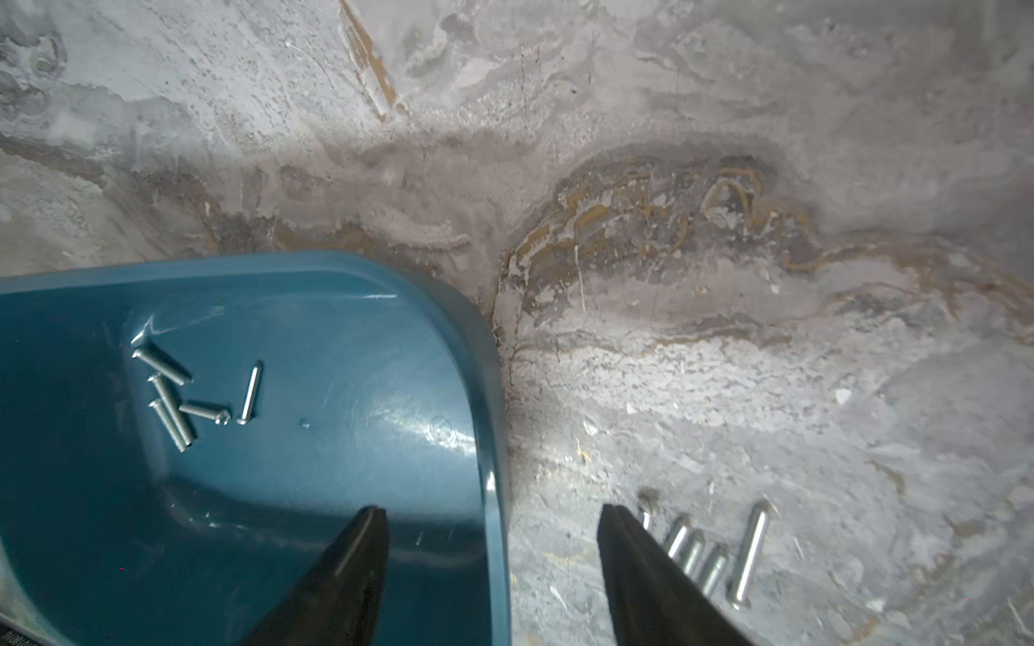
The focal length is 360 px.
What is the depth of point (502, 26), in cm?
14.6
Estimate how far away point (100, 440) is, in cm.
20.5
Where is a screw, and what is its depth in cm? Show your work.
Pixel: (738, 599)
Endpoints: (736, 609), (761, 500)
Size in pixels = √((761 − 736)² + (609 − 500)²) = 112 px
True size ≈ 4.9 cm
Distance = focal length × true size ÷ size in pixels = 360 × 4.9 ÷ 112 = 15.8 cm
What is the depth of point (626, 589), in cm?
8.3
